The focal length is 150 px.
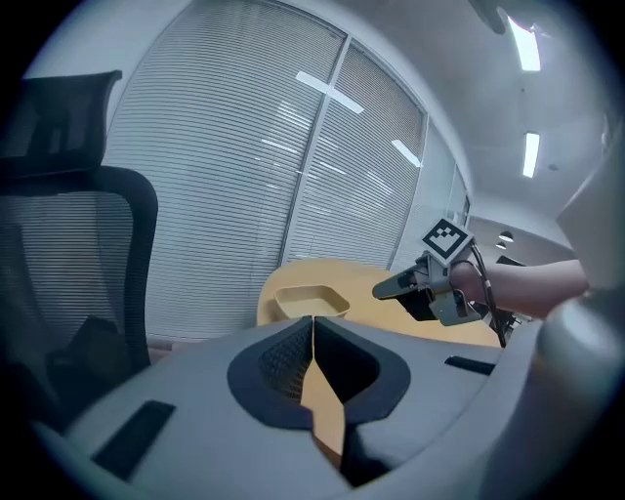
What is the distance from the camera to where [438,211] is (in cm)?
180.4

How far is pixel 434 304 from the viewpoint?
20.5 cm

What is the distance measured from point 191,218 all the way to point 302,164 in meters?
0.681

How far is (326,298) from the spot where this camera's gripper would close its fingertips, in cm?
33.2

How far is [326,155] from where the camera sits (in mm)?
843

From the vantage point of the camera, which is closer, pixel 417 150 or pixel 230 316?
pixel 230 316

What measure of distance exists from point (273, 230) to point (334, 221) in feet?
1.408

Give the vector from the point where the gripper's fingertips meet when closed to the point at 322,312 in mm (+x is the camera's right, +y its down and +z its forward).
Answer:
(18, 113, 259)

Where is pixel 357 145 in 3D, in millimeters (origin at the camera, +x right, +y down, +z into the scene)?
(324, -759, 910)

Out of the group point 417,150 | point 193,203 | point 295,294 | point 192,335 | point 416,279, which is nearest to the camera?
point 416,279

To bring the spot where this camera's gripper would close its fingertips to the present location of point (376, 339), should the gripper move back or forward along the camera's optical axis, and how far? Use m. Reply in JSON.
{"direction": "back", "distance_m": 0.038}

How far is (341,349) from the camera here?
76 mm

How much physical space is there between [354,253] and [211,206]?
1070 millimetres

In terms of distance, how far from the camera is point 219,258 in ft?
2.500

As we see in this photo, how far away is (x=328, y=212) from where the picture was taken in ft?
3.228

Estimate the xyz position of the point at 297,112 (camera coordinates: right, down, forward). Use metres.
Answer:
(-0.092, -0.803, 0.676)

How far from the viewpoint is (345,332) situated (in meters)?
0.082

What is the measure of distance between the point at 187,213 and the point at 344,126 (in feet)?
3.586

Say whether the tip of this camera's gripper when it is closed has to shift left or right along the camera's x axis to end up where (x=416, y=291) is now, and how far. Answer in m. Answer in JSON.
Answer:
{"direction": "right", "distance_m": 0.176}

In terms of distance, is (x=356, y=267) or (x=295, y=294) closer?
(x=295, y=294)

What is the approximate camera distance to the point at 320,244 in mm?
1036

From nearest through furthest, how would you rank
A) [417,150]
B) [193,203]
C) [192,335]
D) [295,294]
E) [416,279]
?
1. [416,279]
2. [295,294]
3. [193,203]
4. [192,335]
5. [417,150]

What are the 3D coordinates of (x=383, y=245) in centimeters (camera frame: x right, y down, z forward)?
(69.9, -4.1, 138.4)

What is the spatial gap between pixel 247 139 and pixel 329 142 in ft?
1.641

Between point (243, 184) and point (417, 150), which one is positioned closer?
point (243, 184)

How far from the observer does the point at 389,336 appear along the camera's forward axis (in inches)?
2.87

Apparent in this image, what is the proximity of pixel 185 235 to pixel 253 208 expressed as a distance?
0.402 meters
